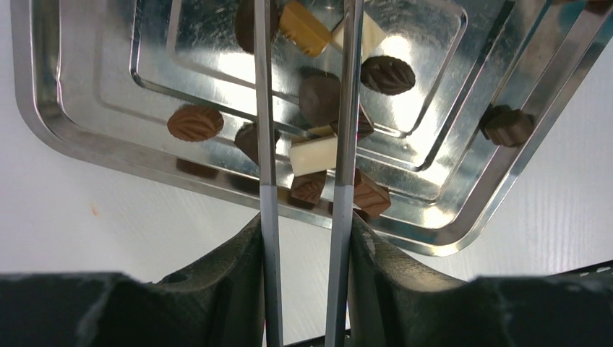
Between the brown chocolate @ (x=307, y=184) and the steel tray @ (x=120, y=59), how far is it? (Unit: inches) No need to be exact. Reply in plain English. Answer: Looks like 6 in.
